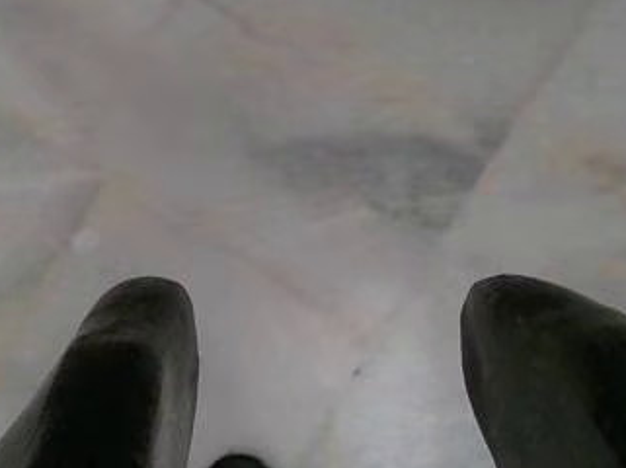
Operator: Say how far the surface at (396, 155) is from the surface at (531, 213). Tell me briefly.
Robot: About 4.9 inches apart.
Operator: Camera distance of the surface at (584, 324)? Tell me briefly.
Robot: Close to 3.2 inches.
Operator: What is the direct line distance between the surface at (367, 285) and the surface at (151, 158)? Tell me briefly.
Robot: roughly 8.8 inches
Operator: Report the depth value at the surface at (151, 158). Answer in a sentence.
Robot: It's roughly 27.8 inches from the lens.
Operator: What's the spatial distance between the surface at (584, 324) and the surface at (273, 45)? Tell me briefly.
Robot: Best guess: 26.8 inches.
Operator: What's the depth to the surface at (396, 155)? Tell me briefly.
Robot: Estimated at 27.9 inches.
